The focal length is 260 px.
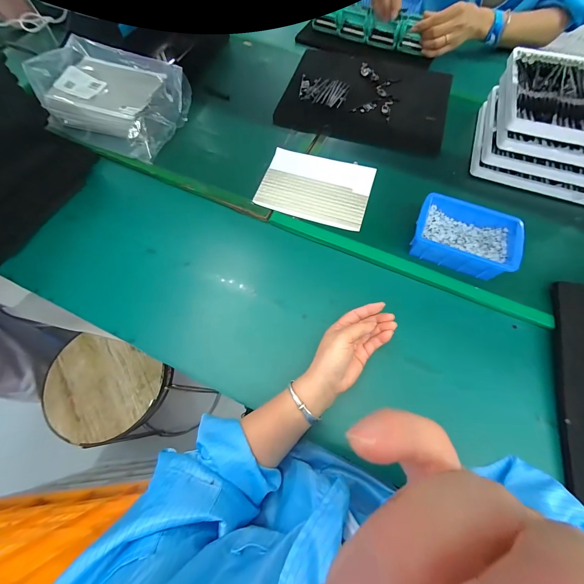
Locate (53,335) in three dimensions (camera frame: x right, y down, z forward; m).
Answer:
(-0.658, 0.119, 0.728)

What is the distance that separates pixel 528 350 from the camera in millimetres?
401

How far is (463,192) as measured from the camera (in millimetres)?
492

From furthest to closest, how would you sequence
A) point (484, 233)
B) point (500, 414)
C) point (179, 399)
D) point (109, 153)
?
point (179, 399)
point (109, 153)
point (484, 233)
point (500, 414)

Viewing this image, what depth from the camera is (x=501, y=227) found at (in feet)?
1.37

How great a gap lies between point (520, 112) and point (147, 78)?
2.242 feet

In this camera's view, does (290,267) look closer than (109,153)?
Yes

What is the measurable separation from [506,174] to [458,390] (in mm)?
394

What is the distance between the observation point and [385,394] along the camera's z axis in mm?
387

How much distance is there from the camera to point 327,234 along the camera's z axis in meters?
0.46

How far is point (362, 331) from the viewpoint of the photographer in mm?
347

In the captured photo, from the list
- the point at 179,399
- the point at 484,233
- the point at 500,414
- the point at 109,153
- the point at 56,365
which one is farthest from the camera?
the point at 179,399

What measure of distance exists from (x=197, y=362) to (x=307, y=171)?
399mm

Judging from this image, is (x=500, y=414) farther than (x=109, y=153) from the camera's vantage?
No

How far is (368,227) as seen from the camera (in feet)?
1.50

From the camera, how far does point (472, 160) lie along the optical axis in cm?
50.4

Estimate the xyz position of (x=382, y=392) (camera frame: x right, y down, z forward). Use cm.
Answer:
(13.3, 14.7, 38.8)

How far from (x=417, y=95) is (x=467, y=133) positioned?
0.441 ft

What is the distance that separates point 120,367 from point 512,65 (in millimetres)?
997

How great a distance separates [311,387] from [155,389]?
1.550ft

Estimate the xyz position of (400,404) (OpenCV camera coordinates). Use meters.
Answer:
(0.158, 0.164, 0.383)

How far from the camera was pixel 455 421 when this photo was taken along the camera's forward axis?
0.37m

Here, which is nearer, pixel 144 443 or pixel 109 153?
pixel 109 153
